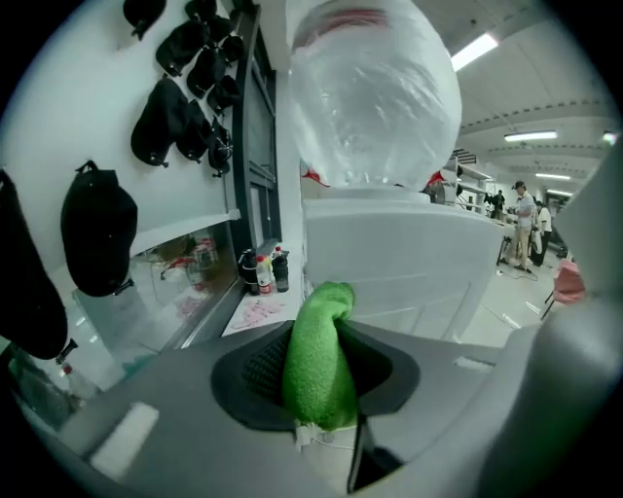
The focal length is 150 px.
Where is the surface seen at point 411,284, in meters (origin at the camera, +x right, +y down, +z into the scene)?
(0.089, 0.032, 0.114)

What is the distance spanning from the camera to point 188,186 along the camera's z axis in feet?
1.375

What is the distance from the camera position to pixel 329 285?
10.5 centimetres

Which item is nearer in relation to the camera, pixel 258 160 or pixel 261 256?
pixel 261 256

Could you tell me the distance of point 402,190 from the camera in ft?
0.485

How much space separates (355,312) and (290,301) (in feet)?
2.035

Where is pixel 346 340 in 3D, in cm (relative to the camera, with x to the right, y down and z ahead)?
(2.0, 5.3, 7.4)

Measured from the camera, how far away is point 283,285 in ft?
2.497

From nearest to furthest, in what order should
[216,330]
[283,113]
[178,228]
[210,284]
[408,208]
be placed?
[408,208] < [178,228] < [216,330] < [210,284] < [283,113]

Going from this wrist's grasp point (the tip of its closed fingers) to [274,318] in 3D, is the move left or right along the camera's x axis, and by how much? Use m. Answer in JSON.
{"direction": "left", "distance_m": 0.167}

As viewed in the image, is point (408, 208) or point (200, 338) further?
point (200, 338)

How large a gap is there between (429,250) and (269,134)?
176.4cm

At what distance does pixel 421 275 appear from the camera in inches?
4.41

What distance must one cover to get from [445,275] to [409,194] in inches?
3.89

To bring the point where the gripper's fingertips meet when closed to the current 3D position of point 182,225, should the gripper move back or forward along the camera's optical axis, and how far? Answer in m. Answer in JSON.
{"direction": "forward", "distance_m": 0.295}

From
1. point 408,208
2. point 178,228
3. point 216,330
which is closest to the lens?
point 408,208

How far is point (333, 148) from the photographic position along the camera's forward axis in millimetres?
114

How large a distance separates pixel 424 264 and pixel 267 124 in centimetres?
177.4

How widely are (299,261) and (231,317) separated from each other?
688 millimetres

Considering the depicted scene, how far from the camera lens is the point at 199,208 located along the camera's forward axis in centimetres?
49.8

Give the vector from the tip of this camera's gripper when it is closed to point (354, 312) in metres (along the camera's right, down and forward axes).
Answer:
(0.030, 0.003, 0.009)

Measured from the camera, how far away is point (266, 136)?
1.194 meters

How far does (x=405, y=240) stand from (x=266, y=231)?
5.376 feet

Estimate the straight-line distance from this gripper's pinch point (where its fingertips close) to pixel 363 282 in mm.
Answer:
42

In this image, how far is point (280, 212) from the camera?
1636mm

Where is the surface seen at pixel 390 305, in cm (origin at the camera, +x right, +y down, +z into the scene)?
(7.3, 5.3, 12.0)

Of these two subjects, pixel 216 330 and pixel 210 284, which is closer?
pixel 216 330
